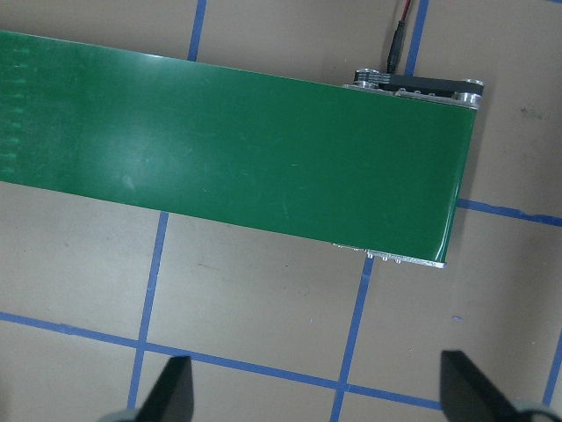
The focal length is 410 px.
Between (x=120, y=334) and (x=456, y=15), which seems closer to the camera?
(x=456, y=15)

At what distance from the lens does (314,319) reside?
0.48 metres

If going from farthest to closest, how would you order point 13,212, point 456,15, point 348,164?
1. point 13,212
2. point 456,15
3. point 348,164

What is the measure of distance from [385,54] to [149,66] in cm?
25.1

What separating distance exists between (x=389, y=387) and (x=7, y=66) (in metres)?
0.54

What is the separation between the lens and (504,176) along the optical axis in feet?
1.49

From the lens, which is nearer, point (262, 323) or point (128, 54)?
point (128, 54)

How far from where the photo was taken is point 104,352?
490 millimetres

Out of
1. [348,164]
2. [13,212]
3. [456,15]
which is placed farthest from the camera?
[13,212]

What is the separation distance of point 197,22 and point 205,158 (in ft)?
0.56

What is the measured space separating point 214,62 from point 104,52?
0.12 m

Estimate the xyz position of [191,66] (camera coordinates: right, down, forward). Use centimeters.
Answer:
(-9.0, -14.0, 39.3)

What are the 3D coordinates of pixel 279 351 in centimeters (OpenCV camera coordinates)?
(-0.6, 16.6, 48.0)

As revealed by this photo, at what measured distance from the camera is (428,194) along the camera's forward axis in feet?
1.29

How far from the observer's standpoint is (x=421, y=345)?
0.47 metres

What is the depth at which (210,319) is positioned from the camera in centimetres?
48.1

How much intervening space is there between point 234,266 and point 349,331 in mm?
155

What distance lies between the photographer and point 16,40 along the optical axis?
1.301 feet

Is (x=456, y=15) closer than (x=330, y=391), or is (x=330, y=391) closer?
(x=456, y=15)

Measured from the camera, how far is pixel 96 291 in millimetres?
484

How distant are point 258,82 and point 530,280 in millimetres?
374

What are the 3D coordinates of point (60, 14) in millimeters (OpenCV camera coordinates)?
(-255, -223, 460)

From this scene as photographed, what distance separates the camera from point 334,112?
390mm
